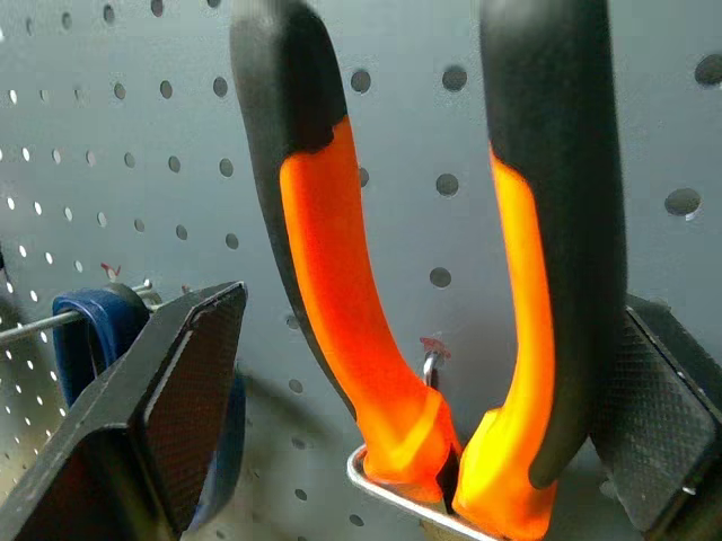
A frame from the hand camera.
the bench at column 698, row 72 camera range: Not in the image.
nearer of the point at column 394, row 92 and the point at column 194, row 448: The point at column 194, row 448.
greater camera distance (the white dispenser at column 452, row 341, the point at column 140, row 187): Not in view.
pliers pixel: column 389, row 395
